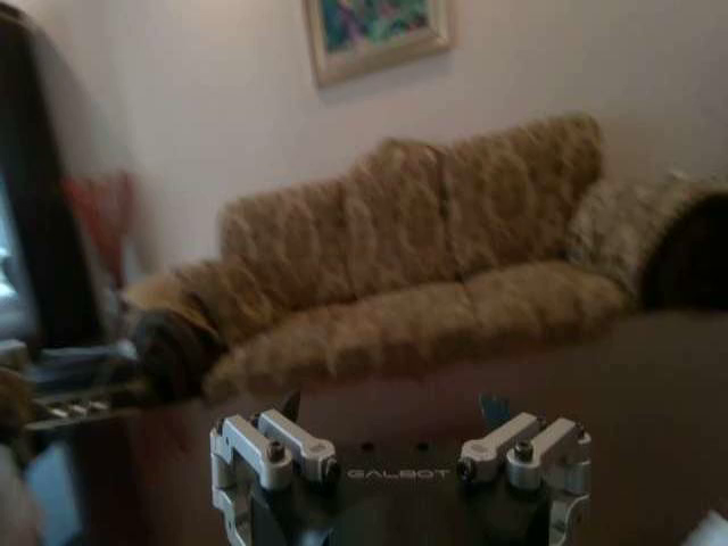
Looking at this photo, what's the depth of the point at column 143, row 40? Answer in feet.
Answer:
7.4 feet
depth from camera for the point at column 73, row 273
Answer in feet.
Answer:
7.9 feet
Which sits in front relative to the camera, the point at column 254, row 383 or the point at column 249, row 40?
Answer:
The point at column 254, row 383
What's the distance from my viewpoint to the point at column 464, row 209? Answer in feet.
Answer:
6.0 feet
